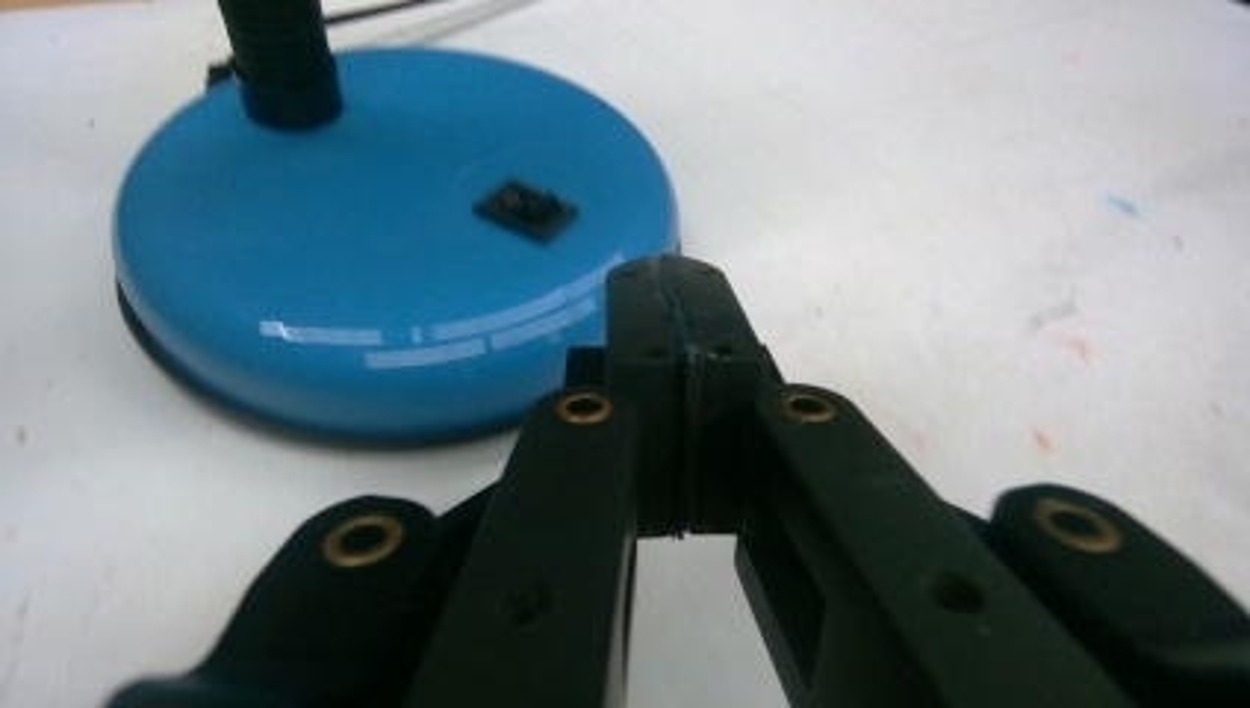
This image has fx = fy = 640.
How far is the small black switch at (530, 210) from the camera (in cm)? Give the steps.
Physical span ~ 2.0 cm
Endpoints: (490, 194), (563, 224)
Apparent span = sqrt((563 - 490)**2 + (224 - 194)**2) = 79 px
Distance = focal length * physical span / apparent span = 640 * 2.0 / 79 = 16.2 cm
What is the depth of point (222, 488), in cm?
12.9
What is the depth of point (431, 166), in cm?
16.4
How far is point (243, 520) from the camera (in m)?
0.126
